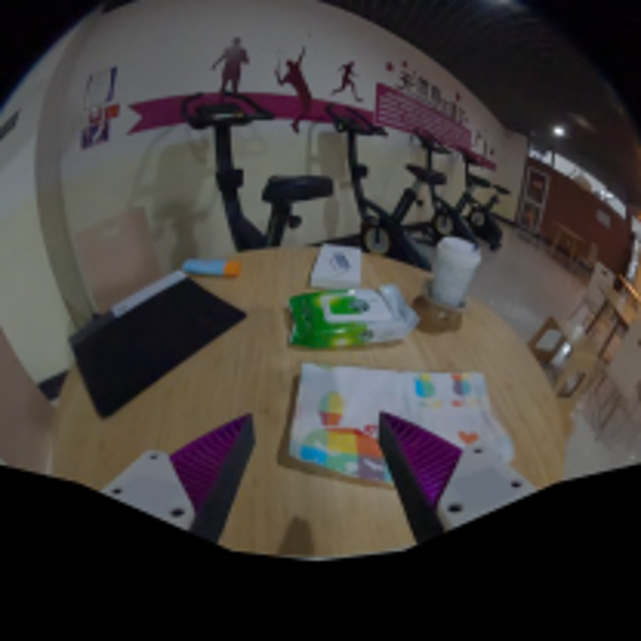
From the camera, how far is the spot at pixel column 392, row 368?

approximately 40.6 centimetres

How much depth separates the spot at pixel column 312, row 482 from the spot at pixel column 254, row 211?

approximately 172.9 centimetres

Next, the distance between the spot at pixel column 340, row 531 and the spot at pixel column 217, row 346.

approximately 32.7 centimetres

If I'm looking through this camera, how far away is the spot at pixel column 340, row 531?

approximately 21.1 centimetres

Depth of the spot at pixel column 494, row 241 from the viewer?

approximately 344.6 centimetres

